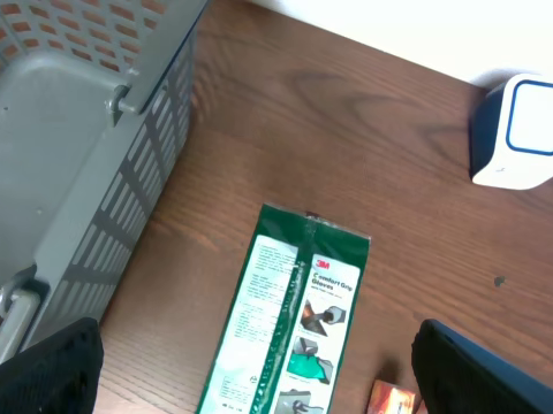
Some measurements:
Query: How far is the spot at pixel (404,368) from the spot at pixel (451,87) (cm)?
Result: roughly 38.6 centimetres
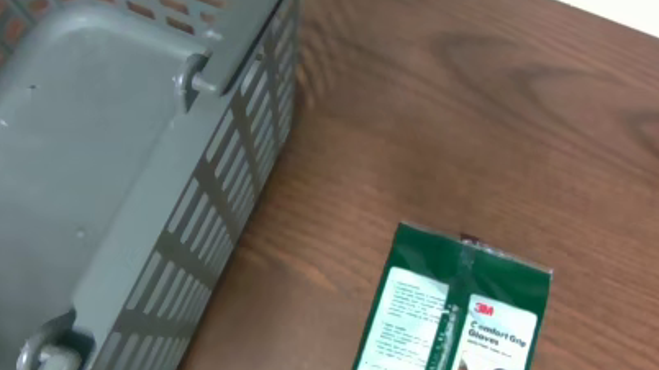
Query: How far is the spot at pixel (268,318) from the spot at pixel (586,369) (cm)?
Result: roughly 26.6 centimetres
